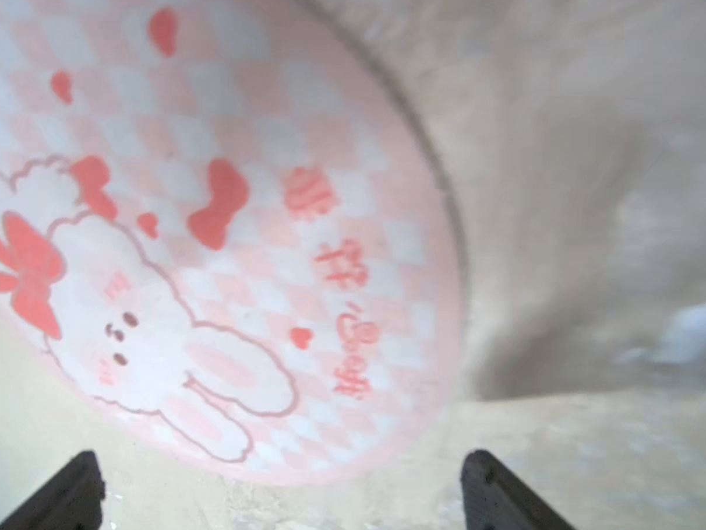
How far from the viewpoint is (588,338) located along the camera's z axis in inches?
3.88

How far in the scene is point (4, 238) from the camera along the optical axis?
0.404ft

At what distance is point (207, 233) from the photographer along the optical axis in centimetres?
10.4

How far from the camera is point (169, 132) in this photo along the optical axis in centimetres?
9.0

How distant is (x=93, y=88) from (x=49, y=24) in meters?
0.016

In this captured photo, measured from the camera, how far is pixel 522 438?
0.390 ft

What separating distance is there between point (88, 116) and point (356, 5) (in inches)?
2.88

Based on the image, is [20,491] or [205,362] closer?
[205,362]

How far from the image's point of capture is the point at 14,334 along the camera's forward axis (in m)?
0.155

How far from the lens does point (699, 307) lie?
90mm

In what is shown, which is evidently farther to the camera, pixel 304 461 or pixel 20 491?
pixel 20 491

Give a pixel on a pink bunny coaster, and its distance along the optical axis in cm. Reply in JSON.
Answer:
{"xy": [190, 199], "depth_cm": 10.0}

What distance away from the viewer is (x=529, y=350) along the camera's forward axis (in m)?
0.103

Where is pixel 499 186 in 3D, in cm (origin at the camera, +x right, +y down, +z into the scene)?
(2.8, -1.5, 8.4)

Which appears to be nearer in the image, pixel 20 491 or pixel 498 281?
pixel 498 281

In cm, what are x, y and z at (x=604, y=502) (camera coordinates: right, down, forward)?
(6.8, 6.1, 12.5)

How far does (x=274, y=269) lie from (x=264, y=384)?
0.152ft

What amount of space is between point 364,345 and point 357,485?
0.066m
